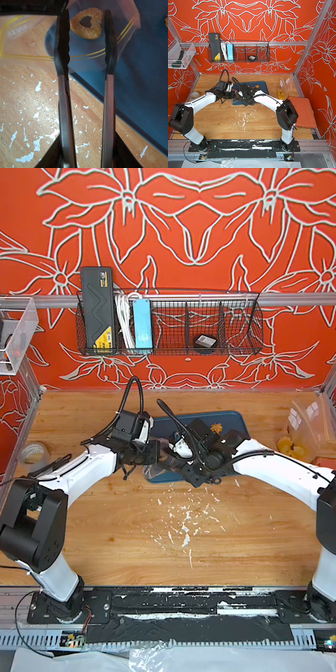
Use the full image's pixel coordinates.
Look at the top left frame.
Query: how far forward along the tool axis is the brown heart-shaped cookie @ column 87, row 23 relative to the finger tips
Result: 134 mm
